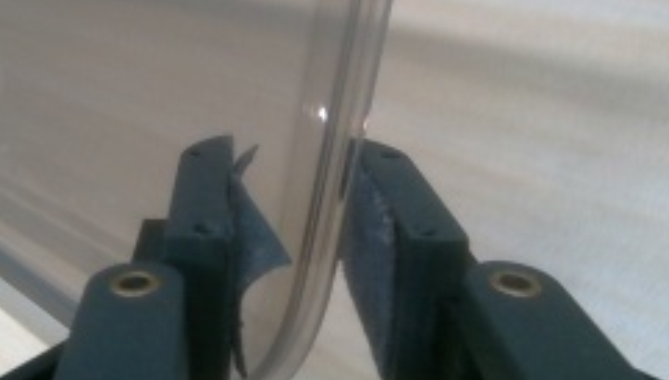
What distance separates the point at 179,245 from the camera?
74 millimetres

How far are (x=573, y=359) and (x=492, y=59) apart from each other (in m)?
0.135

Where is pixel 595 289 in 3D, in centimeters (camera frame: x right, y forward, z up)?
(5.9, 15.2, -2.2)

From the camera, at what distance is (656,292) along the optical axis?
0.149 metres

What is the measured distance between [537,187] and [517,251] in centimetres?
1.8

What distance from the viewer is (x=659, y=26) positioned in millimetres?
178

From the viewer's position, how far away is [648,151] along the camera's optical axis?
164 mm

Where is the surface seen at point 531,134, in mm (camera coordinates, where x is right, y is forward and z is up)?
(52, 173, 15)

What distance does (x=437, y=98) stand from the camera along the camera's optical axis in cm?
18.4

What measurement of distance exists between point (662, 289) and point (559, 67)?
0.064 meters

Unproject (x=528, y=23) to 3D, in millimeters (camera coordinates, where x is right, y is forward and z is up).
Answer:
(57, 188, 50)

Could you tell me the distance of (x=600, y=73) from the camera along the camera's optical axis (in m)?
0.176

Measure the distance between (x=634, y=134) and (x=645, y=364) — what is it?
5.7 cm

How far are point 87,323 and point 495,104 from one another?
0.143 meters

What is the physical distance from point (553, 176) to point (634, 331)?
1.60 inches

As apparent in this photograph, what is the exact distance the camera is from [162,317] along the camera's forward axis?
0.210 ft

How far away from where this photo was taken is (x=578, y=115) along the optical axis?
172mm

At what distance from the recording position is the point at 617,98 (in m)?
0.171
